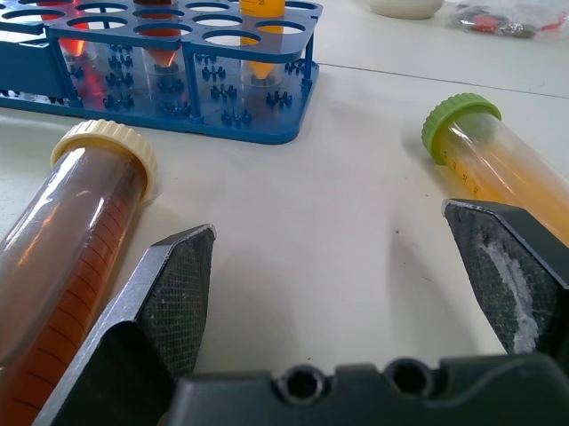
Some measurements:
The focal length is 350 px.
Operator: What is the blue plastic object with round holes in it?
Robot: A test tube rack
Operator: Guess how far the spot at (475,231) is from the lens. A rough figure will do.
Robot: Roughly 0.09 m
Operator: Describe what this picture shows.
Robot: A gripper's two dark jaws are open over a white table, with a capped tube lying on either side and a blue rack holding more tubes behind.
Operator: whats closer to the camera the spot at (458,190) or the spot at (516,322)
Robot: The spot at (516,322)
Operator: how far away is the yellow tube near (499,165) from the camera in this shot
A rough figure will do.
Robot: Roughly 0.14 m
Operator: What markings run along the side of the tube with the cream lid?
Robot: Evenly spaced dark graduation lines
